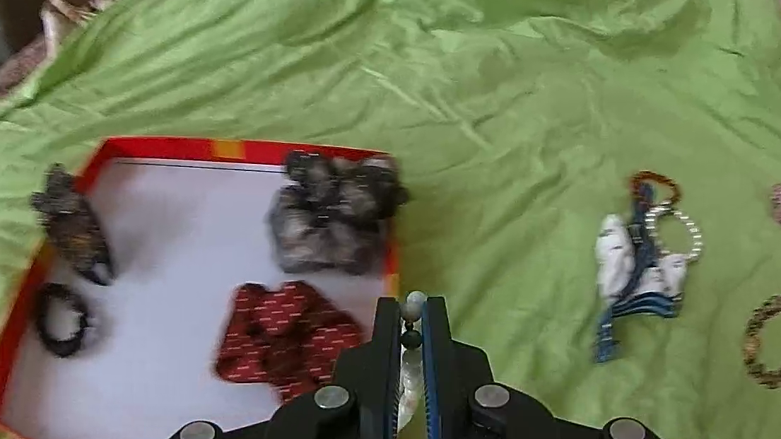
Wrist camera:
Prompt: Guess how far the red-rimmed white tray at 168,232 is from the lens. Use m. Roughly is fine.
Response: About 0.29 m.

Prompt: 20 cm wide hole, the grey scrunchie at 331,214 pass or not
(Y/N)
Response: Y.

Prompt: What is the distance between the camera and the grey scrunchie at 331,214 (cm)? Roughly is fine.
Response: Close to 27 cm.

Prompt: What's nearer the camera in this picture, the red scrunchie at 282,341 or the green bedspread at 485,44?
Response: Looks like the red scrunchie.

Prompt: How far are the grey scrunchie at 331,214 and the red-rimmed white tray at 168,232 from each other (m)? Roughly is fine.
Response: My estimate is 0.14 m.

